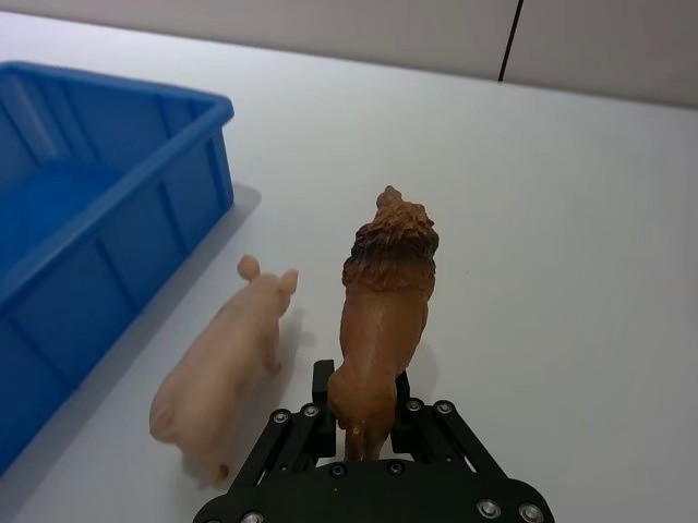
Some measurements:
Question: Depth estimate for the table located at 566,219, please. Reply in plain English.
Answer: The distance between the lens and the table located at 566,219 is 0.295 m.

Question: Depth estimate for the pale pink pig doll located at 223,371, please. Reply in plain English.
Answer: The distance between the lens and the pale pink pig doll located at 223,371 is 0.156 m.

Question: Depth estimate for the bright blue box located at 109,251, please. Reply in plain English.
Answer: The distance between the lens and the bright blue box located at 109,251 is 0.195 m.

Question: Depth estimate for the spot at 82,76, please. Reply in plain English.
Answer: The distance between the lens and the spot at 82,76 is 0.282 m.

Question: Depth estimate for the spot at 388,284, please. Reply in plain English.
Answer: The distance between the lens and the spot at 388,284 is 0.148 m.

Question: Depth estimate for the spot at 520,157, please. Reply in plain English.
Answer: The distance between the lens and the spot at 520,157 is 0.350 m.

